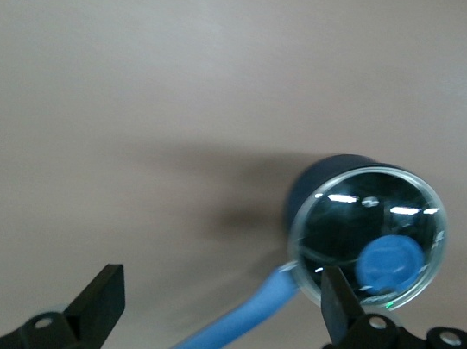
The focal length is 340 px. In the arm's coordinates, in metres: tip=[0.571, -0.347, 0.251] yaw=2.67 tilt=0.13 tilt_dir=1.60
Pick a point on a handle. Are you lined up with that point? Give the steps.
Handle: pixel (242, 323)
Spot straight below the gripper: (223, 153)
Error right in the image ≈ 0.014 m
Error up in the image ≈ -0.169 m
Image right, in the arm's axes = (cos(yaw), sin(yaw)) = (cos(2.67), sin(2.67)) = (-0.891, 0.454)
Image up, in the arm's axes = (-sin(yaw), cos(yaw)) = (-0.454, -0.891)
Move = error right · image right + error up · image up = 0.014 · (-0.891, 0.454) + (-0.169) · (-0.454, -0.891) = (0.064, 0.157) m
Goal = tip + move = (0.571, -0.347) + (0.064, 0.157) = (0.635, -0.190) m
Length of the move = √(0.064² + 0.157²) = 0.170 m
Lined up (within 0.02 m)? 0.170 ≥ 0.02, so no
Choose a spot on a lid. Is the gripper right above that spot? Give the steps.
Lid: pixel (367, 225)
Spot straight below the gripper: (223, 153)
Error right in the image ≈ 0.148 m
Error up in the image ≈ -0.061 m
Image right, in the arm's axes = (cos(yaw), sin(yaw)) = (cos(2.67), sin(2.67)) = (-0.891, 0.454)
Image up, in the arm's axes = (-sin(yaw), cos(yaw)) = (-0.454, -0.891)
Move = error right · image right + error up · image up = 0.148 · (-0.891, 0.454) + (-0.061) · (-0.454, -0.891) = (-0.104, 0.122) m
Goal = tip + move = (0.571, -0.347) + (-0.104, 0.122) = (0.467, -0.225) m
Length of the move = √((-0.104)² + 0.122²) = 0.160 m
Lined up (within 0.02 m)? 0.160 ≥ 0.02, so no
